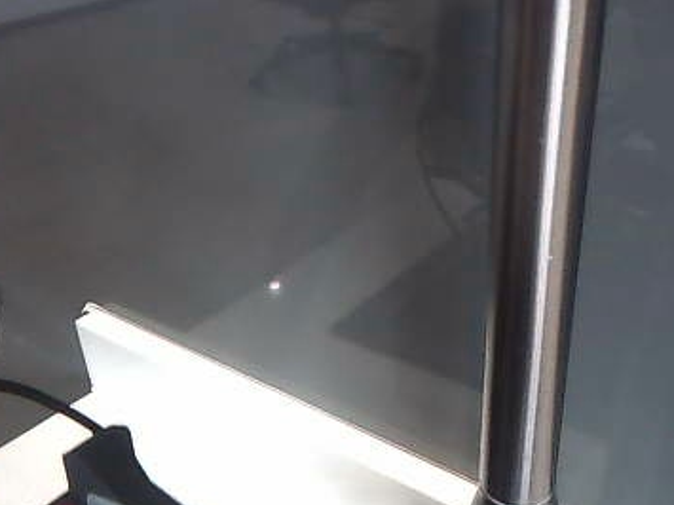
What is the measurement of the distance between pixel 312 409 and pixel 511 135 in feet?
0.908

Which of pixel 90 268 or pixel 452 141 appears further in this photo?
pixel 90 268

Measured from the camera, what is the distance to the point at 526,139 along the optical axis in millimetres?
199

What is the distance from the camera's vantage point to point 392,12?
31.0 centimetres

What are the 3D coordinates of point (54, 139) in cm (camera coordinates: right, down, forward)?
(-15.1, -6.0, 48.8)

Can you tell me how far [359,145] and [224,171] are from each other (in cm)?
8.6

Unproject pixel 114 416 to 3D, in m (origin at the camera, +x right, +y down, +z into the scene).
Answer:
(-0.140, 0.104, 0.553)

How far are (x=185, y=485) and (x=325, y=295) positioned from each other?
0.161 m

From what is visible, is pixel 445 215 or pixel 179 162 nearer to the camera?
pixel 445 215

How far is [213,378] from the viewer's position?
1.592 feet

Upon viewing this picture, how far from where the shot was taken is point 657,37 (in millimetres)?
252

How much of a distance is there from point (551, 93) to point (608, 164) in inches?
3.75

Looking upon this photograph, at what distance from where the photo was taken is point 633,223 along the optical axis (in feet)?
0.927

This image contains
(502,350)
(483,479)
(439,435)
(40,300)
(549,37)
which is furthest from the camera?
(40,300)

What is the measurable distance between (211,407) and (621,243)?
0.275 m

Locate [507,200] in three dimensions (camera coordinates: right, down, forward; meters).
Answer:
(0.042, -0.013, 0.211)

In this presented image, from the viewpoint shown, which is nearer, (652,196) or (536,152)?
(536,152)

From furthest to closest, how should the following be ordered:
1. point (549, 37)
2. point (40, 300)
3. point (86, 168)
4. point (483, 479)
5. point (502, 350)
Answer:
point (40, 300), point (86, 168), point (483, 479), point (502, 350), point (549, 37)

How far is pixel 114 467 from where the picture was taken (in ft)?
0.920

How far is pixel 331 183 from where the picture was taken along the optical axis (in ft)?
1.204

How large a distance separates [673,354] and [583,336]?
3.4cm

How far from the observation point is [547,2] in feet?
0.606

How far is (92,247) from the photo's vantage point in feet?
1.685
